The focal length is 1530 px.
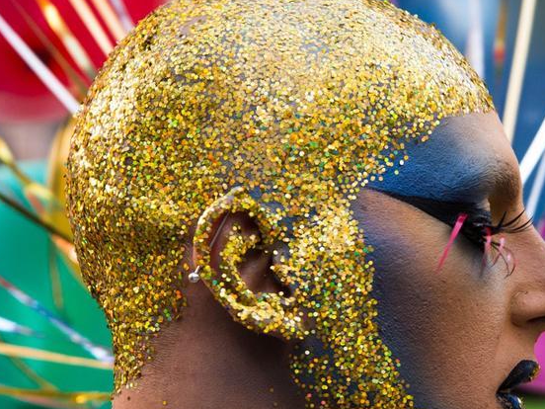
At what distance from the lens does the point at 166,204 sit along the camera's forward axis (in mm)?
1460

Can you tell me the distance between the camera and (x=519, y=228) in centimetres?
152

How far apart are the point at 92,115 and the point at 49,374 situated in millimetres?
1403

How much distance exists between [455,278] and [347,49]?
25cm

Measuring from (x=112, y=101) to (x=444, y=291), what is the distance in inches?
15.0

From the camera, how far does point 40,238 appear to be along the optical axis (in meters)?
2.88

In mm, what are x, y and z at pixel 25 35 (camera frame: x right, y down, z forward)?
(-443, -303, 2777)

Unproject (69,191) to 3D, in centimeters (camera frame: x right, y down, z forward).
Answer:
(-21, -1, 160)

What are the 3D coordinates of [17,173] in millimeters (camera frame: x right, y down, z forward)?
(-348, -42, 2106)

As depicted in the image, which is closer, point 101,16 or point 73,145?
point 73,145

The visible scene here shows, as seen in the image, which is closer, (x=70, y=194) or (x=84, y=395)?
(x=70, y=194)

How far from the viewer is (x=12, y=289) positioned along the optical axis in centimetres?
248

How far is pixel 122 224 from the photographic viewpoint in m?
1.49

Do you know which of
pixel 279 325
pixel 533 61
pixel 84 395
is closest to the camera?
pixel 279 325

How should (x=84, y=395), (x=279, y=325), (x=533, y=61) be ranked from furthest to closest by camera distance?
(x=533, y=61) → (x=84, y=395) → (x=279, y=325)

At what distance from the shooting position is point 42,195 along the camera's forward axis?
2.57 m

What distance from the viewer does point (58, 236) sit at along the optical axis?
2123 millimetres

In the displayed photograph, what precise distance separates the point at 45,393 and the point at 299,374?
34.4 inches

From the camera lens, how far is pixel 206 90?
147cm

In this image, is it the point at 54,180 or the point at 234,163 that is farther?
the point at 54,180

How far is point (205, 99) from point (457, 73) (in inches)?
10.6

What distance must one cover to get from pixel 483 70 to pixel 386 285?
46.7 inches

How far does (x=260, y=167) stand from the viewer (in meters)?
1.44
